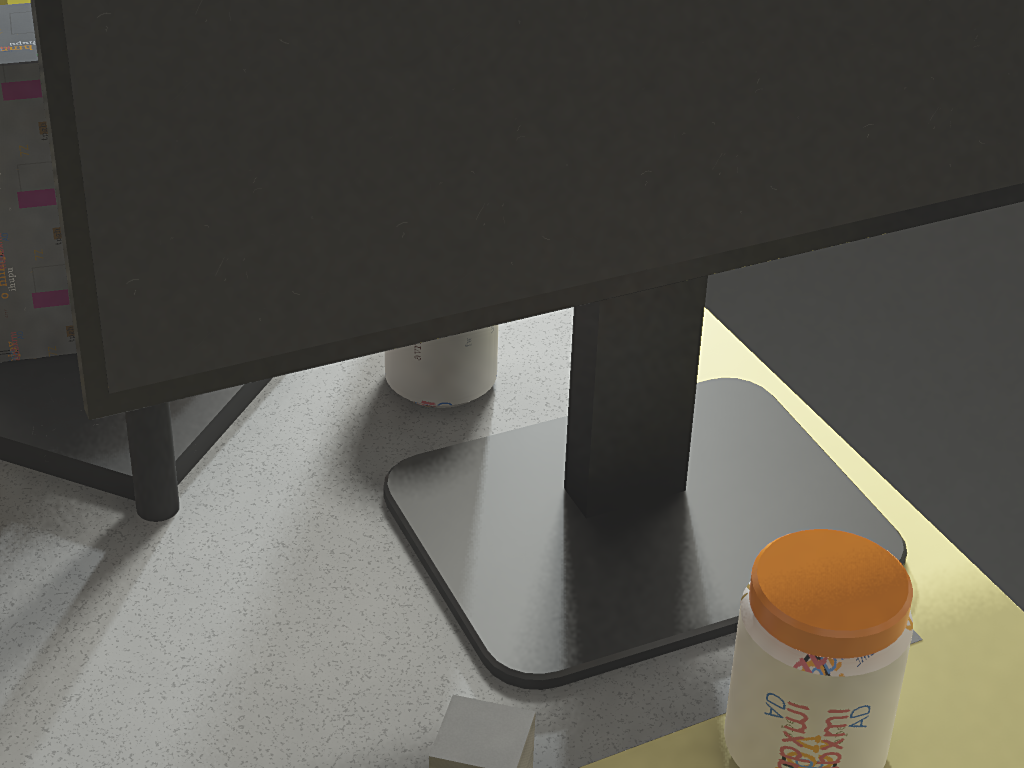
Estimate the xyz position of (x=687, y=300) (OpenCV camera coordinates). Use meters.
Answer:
(0.080, -0.038, 0.882)

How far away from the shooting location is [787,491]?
956 mm

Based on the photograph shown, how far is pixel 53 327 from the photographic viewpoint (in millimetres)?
1010

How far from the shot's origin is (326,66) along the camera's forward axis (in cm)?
72.2

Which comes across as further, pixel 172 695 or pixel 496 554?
pixel 496 554

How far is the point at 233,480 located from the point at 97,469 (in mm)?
67

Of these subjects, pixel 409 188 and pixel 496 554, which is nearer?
pixel 409 188

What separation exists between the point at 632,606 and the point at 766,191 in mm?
199

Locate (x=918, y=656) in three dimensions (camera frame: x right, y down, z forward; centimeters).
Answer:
(18.5, 12.4, 87.9)

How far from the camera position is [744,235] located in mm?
860

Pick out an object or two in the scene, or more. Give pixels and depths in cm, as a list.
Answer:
- monitor (509, 206): 79.5 cm

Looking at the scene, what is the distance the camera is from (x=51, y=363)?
3.333 feet

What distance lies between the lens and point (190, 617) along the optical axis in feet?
2.91

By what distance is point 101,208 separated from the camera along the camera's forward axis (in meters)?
0.72

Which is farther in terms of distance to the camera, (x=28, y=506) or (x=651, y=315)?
(x=28, y=506)

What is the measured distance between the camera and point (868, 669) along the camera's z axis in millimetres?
759

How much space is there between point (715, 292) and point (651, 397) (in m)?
1.53

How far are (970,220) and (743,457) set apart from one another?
170.1 centimetres
